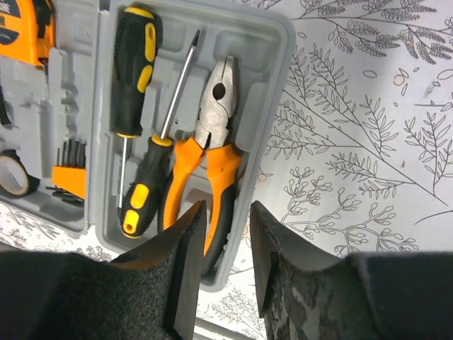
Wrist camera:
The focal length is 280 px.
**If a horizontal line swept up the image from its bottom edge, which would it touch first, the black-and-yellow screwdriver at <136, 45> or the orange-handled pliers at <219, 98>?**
The orange-handled pliers

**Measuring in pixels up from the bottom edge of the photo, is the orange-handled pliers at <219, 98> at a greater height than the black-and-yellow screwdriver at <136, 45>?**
No

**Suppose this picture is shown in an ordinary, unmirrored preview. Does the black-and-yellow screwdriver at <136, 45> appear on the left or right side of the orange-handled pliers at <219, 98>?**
Left

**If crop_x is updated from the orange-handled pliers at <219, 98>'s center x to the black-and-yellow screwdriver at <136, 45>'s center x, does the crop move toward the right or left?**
Left

